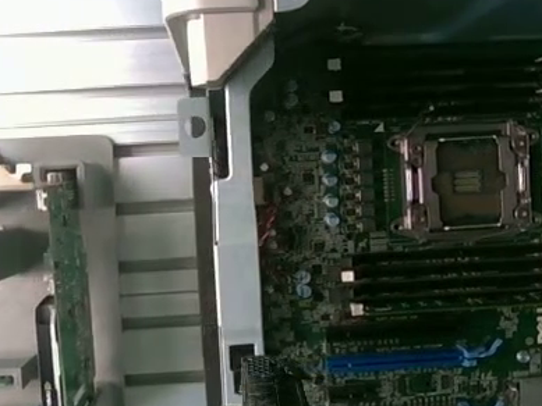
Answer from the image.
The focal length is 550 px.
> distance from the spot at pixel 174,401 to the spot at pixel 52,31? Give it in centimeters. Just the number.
26.7
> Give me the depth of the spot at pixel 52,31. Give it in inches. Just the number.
14.4
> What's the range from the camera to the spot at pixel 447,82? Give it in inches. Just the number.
14.4
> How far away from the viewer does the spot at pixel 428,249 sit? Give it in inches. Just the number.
14.4
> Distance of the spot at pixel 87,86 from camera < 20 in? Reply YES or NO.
YES.
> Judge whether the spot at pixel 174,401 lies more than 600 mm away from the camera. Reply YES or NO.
NO.
